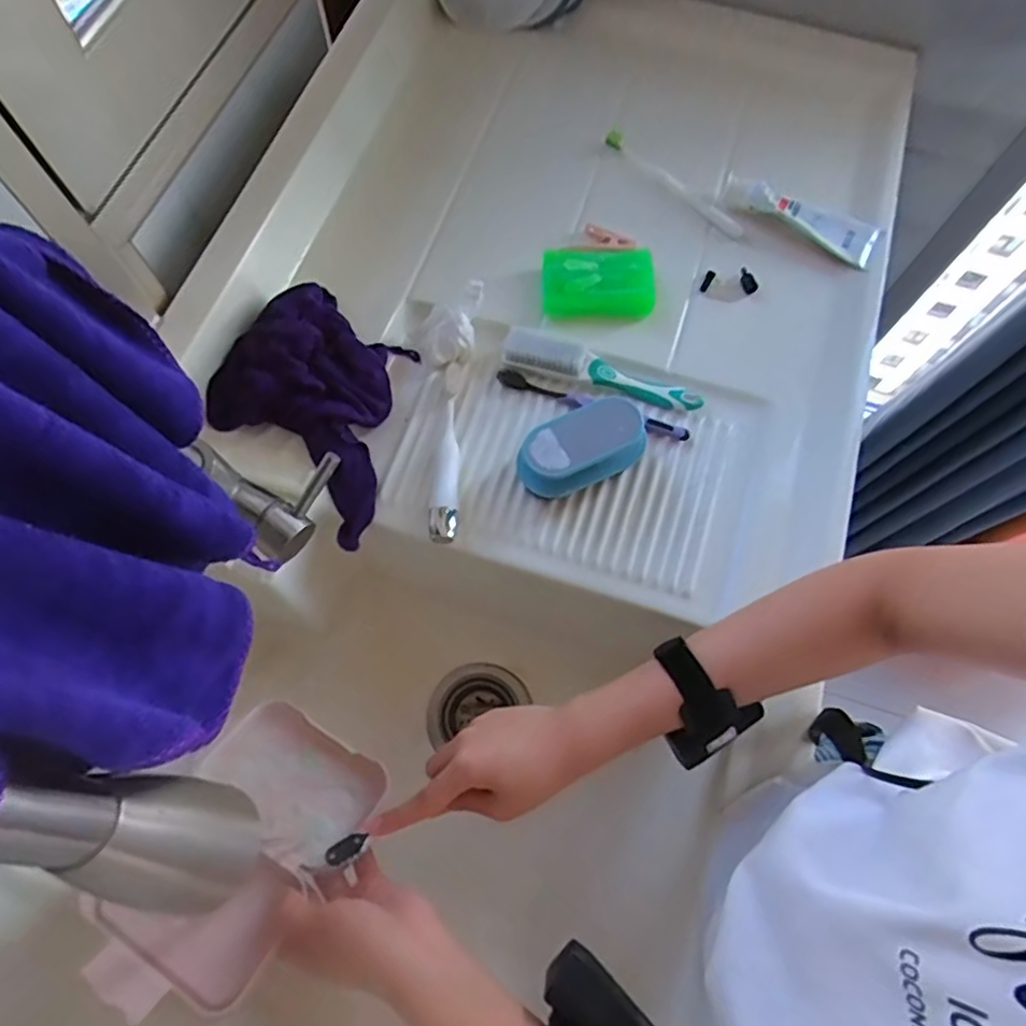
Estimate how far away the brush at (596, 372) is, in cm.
58.8
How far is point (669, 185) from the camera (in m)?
0.655
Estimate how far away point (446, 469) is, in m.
0.552
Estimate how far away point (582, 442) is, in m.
0.515
